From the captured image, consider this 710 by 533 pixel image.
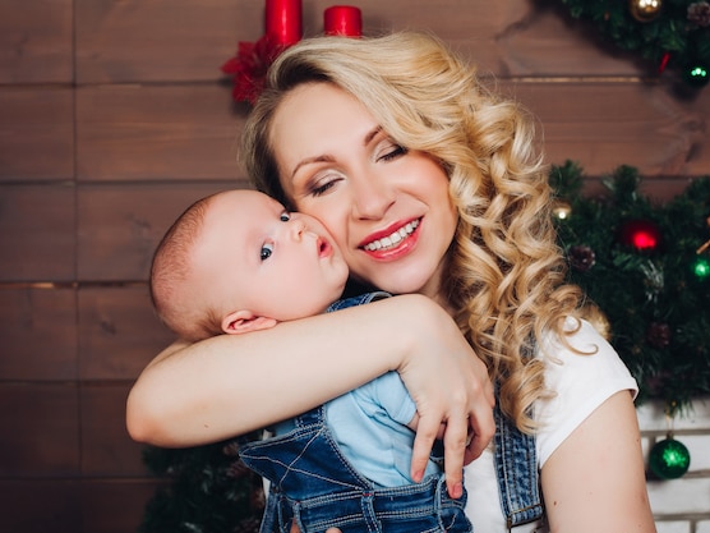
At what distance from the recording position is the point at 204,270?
4.28 ft

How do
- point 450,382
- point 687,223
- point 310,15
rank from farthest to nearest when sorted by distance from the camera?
point 310,15 > point 687,223 > point 450,382

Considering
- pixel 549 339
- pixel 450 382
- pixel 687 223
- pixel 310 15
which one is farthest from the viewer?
pixel 310 15

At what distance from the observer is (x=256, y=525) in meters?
2.06

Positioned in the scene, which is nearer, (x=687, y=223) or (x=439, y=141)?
(x=439, y=141)

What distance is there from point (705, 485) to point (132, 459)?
64.8 inches

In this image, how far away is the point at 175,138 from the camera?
2.43 meters

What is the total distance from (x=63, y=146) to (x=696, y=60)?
177cm

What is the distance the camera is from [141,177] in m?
2.45

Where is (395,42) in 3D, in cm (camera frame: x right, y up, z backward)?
(7, 42, -156)

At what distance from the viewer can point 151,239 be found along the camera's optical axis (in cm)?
247

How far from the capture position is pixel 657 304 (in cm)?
196

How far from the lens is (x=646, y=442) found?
220 cm

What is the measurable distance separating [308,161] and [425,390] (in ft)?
1.63

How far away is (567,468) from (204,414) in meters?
0.58

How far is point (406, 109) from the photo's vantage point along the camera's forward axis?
1474 mm

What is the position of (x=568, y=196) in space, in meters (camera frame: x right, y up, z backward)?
(0.52, 0.17, -2.03)

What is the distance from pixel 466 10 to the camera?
7.78 feet

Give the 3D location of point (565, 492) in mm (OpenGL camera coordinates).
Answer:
(333, -358, -1327)

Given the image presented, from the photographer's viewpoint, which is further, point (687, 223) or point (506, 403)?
point (687, 223)

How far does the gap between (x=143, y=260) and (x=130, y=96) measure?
473mm

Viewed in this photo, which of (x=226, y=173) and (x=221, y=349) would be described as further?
(x=226, y=173)

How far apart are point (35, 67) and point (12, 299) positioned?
0.68m
